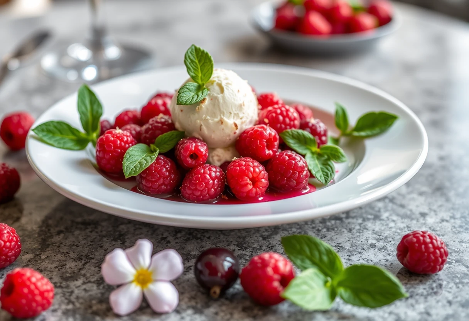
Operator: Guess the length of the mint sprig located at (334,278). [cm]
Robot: about 5.8cm
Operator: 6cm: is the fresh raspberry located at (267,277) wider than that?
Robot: nope
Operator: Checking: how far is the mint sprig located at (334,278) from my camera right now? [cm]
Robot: about 36.1cm
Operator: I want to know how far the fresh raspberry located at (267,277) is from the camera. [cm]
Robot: about 35.3cm
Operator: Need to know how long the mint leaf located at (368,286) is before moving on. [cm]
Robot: about 3.1cm
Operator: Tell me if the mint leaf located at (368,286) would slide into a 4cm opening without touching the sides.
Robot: yep
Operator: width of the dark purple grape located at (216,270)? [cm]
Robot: about 2.1cm
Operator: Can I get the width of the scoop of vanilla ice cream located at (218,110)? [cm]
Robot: about 4.8cm
